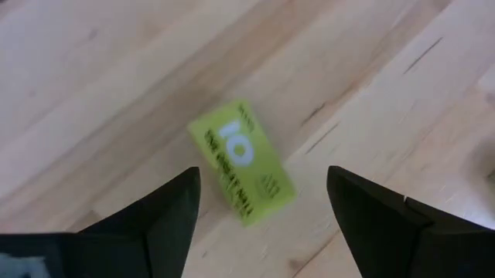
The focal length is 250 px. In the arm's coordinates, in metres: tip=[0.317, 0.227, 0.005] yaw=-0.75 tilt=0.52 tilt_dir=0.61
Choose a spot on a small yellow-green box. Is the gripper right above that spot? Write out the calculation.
Small yellow-green box: pixel (241, 162)
Going straight down, the gripper lands at: (269, 181)
Offset right in the picture ≈ -0.012 m
Offset up in the picture ≈ 0.008 m
Picture right, in the arm's axes = (cos(yaw), sin(yaw)) = (cos(-0.75), sin(-0.75)) = (0.732, -0.682)
Picture up, in the arm's axes = (-sin(yaw), cos(yaw)) = (0.682, 0.732)
Move = offset right * picture right + offset up * picture up = -0.012 * (0.732, -0.682) + 0.008 * (0.682, 0.732) = (-0.003, 0.014) m
Goal = tip + move = (0.317, 0.227) + (-0.003, 0.014) = (0.314, 0.241) m
Length of the move = sqrt((-0.003)^2 + 0.014^2) = 0.014 m
Lined up (within 0.02 m)? 0.014 < 0.02, so yes
